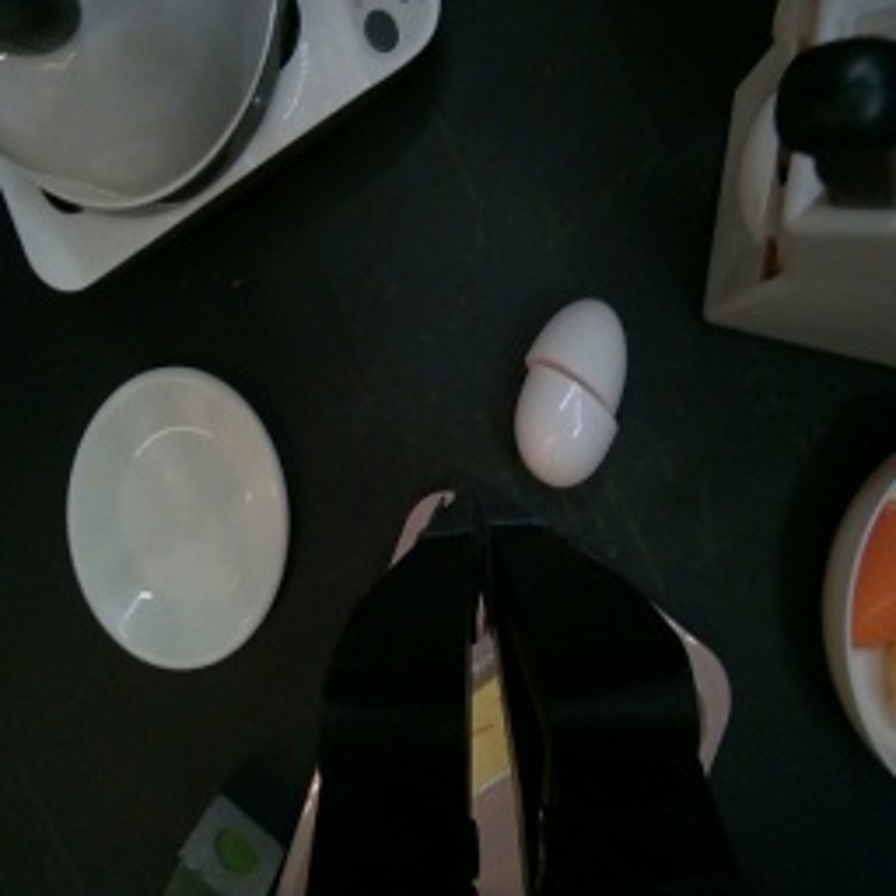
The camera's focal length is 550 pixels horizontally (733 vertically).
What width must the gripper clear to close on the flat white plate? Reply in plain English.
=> About 10 centimeters, judging by the image.
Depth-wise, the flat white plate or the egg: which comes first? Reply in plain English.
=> The egg, it seems.
